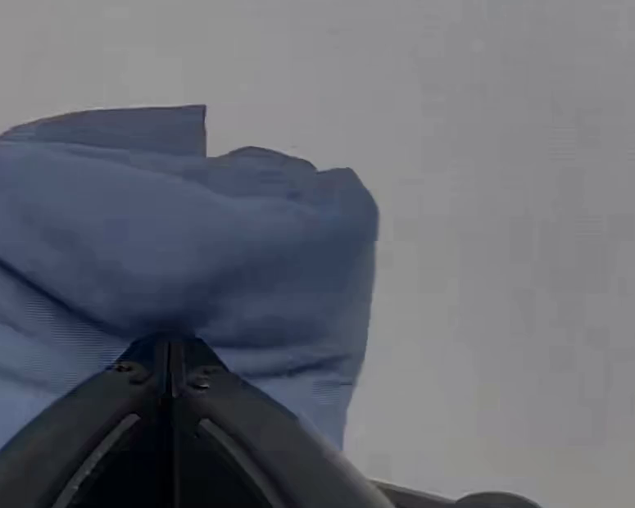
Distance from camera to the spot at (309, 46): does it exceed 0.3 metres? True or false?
false
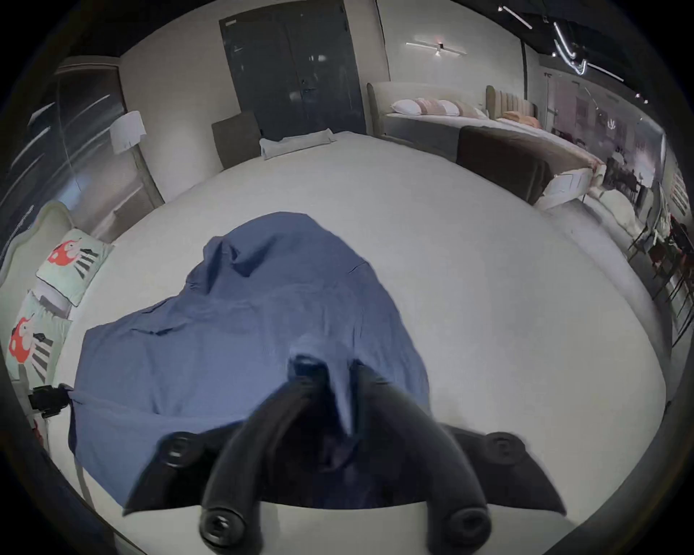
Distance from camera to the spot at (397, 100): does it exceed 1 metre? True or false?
true
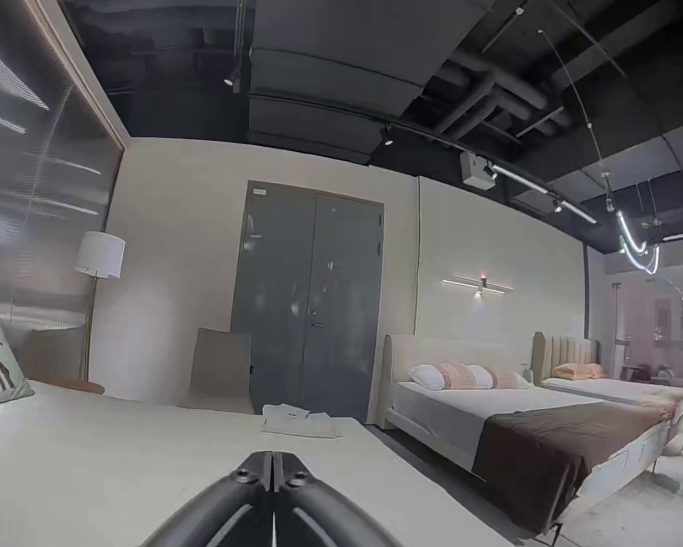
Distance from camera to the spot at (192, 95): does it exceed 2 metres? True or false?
true
